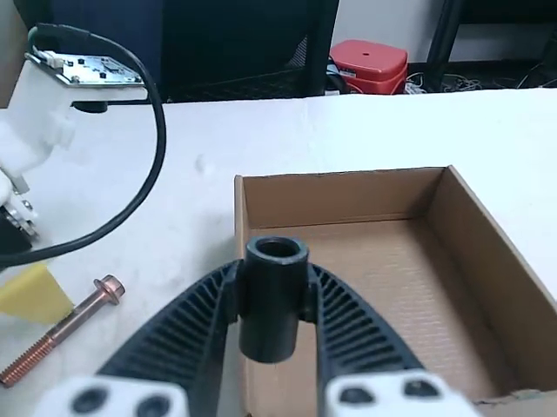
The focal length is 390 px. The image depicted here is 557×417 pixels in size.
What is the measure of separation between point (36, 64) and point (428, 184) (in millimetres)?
239

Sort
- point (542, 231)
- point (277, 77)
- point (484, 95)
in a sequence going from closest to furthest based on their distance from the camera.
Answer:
point (542, 231), point (484, 95), point (277, 77)

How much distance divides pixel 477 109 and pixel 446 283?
0.258 m

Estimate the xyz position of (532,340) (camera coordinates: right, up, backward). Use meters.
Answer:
(0.125, -0.068, -0.201)

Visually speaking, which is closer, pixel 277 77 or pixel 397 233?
pixel 397 233

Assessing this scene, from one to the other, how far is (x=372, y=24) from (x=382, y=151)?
156.2 centimetres

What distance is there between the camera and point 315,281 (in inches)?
4.73

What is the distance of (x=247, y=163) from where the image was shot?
34.8cm

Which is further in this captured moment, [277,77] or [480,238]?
[277,77]

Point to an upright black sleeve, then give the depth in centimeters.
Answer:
[275, 296], 12.1 centimeters

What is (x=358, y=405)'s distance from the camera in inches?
2.83

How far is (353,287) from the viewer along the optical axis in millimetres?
252

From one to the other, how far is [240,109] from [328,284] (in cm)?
33.2

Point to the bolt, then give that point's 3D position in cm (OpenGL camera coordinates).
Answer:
[65, 334], at (-12.4, -7.1, -22.2)

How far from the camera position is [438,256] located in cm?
27.3

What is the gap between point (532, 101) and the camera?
1.486 feet

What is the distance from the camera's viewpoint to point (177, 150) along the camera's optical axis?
359 mm

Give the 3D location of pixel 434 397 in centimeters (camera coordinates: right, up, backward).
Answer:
(2.7, -3.5, -7.3)

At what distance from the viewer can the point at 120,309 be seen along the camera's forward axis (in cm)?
23.9
